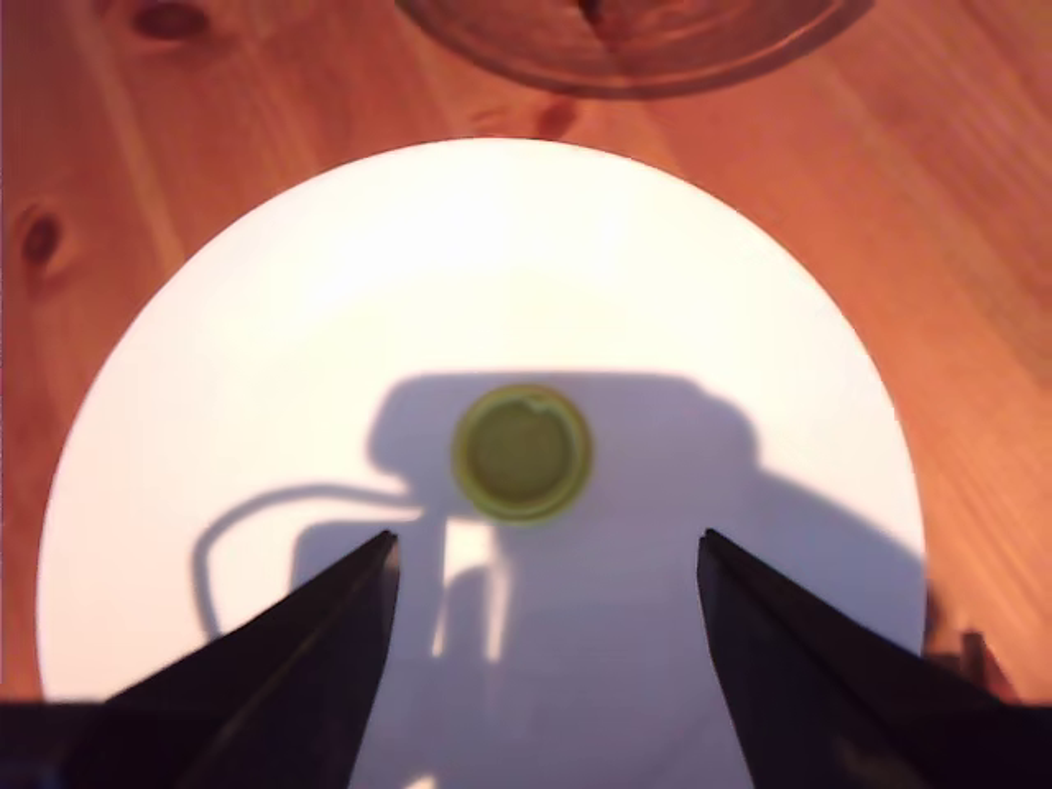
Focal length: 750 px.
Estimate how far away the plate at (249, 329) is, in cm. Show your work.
Real size ≈ 20.1 cm
Edge pixels: (59, 464), (911, 464)
Size in the image = 911 - 59 = 852 px
Depth = focal length × real size / size in the image = 750 × 20.1 / 852 = 17.7 cm
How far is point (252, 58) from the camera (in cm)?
24.0
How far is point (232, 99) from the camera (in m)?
0.236
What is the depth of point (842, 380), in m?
0.176
